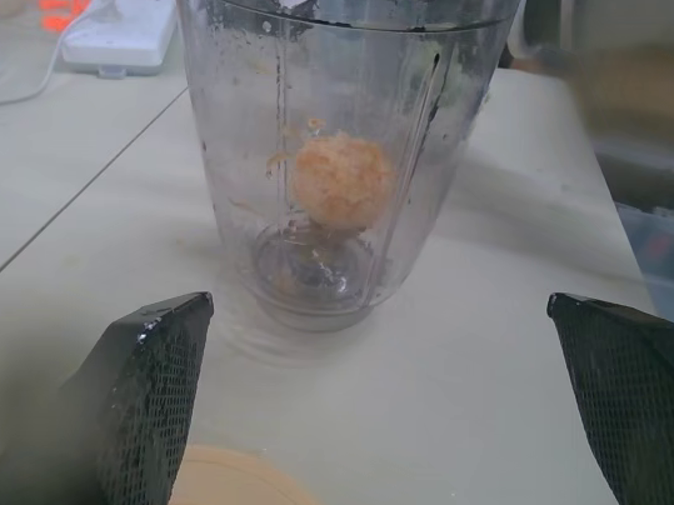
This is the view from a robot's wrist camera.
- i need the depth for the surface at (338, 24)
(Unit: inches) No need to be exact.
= 5
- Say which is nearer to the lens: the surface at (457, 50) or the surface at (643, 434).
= surface at (643, 434)
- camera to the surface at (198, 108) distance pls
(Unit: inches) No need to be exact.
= 7
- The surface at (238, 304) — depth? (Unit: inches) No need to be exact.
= 10
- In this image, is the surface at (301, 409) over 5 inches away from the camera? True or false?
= true
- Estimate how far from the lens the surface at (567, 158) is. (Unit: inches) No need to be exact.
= 17
